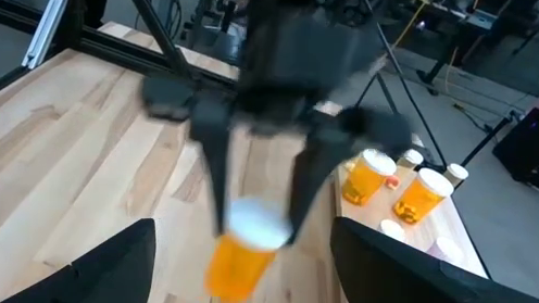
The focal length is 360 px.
With respect to the fingers, the white cap at <255, 222> is located on the right.
The approach depth from the fingertips to the white cap at <255, 222> is about 110 millimetres.
